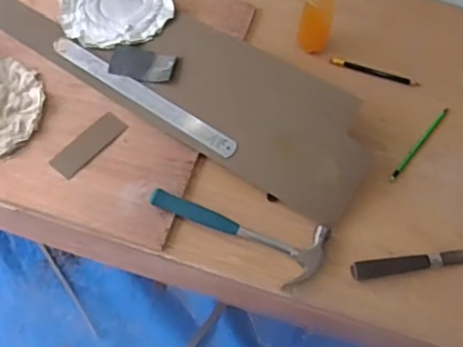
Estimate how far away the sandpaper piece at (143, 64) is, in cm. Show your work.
Edges: (110, 56), (173, 74)
Actual size across the view ≈ 10.2 cm
Size in pixels = √((173 - 110)² + (74 - 56)²) = 66 px
Focal length ≈ 570 px
Depth = focal length × actual size / size in pixels = 570 × 10.2 / 66 = 88.1 cm
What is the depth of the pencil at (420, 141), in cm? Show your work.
Edges: (447, 108), (391, 180)
Actual size across the view ≈ 14.3 cm
Size in pixels = √((447 - 391)² + (180 - 108)²) = 91 px
Depth = focal length × actual size / size in pixels = 570 × 14.3 / 91 = 89.6 cm
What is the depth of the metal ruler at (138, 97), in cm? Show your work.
Edges: (54, 42), (235, 153)
Actual size across the view ≈ 32.4 cm
Size in pixels = √((235 - 54)² + (153 - 42)²) = 212 px
Depth = focal length × actual size / size in pixels = 570 × 32.4 / 212 = 87.1 cm
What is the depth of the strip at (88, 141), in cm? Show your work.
Edges: (57, 171), (118, 118)
Actual size across the view ≈ 11.8 cm
Size in pixels = √((118 - 57)² + (171 - 118)²) = 81 px
Depth = focal length × actual size / size in pixels = 570 × 11.8 / 81 = 83.0 cm
